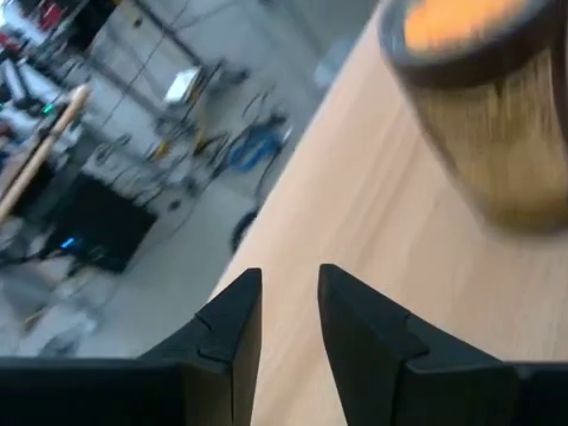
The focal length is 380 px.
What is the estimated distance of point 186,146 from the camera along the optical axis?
2.642 meters

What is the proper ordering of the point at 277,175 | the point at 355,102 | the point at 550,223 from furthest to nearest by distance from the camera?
the point at 277,175
the point at 355,102
the point at 550,223

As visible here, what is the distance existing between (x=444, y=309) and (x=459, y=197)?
57 millimetres

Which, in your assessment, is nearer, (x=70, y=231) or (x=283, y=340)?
(x=283, y=340)

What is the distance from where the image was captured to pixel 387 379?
6.4cm

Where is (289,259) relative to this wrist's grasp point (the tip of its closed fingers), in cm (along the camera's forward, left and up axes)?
(12.8, 0.0, -0.9)

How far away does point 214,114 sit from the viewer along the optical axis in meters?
2.608

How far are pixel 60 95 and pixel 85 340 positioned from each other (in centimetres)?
143.3

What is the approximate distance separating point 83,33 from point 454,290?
2.690 meters

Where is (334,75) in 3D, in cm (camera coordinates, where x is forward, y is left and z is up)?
(197.8, -25.3, 70.2)

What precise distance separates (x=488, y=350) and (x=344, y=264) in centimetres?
8.0

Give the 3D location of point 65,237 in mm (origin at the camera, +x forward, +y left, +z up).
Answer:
(2066, 1226, -136)

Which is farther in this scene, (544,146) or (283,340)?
(283,340)

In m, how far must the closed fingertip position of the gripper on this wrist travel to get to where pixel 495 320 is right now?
0.094

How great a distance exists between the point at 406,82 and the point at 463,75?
17 millimetres

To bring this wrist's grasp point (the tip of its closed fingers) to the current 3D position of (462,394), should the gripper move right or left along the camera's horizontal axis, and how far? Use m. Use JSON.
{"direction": "right", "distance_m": 0.017}

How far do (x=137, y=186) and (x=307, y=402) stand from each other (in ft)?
8.722

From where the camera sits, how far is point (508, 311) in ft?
0.501

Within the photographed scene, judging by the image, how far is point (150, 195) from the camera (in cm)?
255.5

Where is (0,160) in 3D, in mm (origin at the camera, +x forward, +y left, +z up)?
(1962, 1531, 285)

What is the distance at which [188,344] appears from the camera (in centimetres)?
6.1

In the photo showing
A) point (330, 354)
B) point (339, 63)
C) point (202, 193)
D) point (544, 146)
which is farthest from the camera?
point (202, 193)

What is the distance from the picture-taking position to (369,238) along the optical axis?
210 millimetres

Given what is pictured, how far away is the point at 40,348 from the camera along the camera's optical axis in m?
2.481

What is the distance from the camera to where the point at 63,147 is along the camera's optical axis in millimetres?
2066

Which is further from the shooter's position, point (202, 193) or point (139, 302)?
point (202, 193)

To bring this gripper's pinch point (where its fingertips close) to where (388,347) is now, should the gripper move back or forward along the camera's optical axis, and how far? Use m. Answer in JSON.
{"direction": "back", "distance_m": 0.046}
